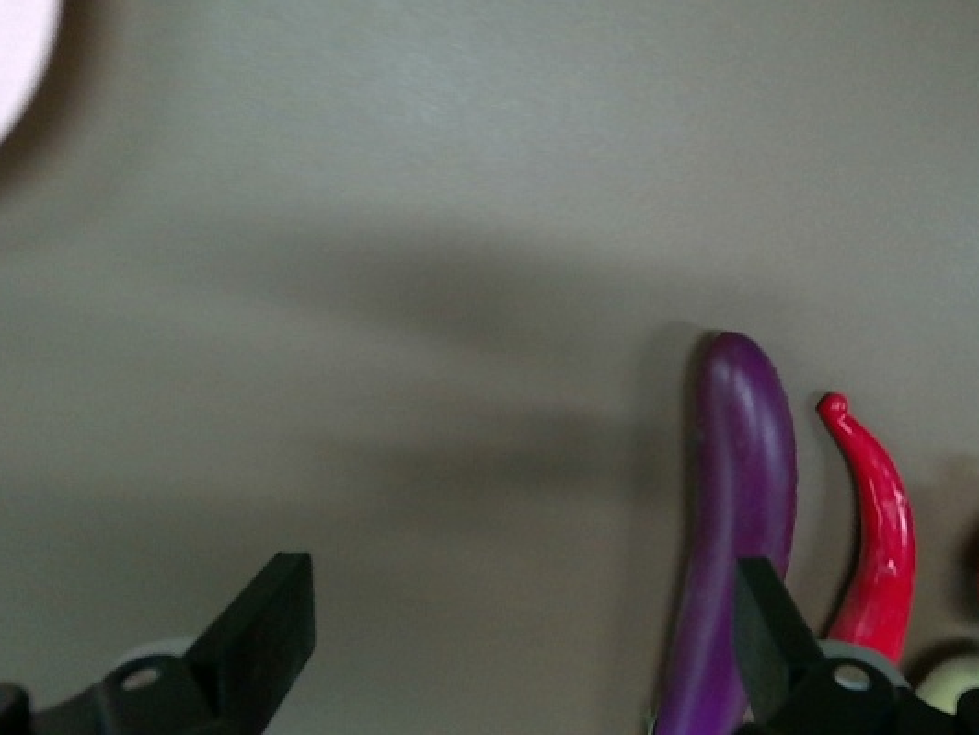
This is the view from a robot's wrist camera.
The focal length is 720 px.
### To get rid of the chili pepper near <878, 601> with a single half-width crop, which side should I cut away, left or right? Return JSON.
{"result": "right"}

### Which sideways direction, right or left, would not bring the gripper nearer to the chili pepper near <878, 601> as the camera sees it? Return JSON.
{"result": "left"}

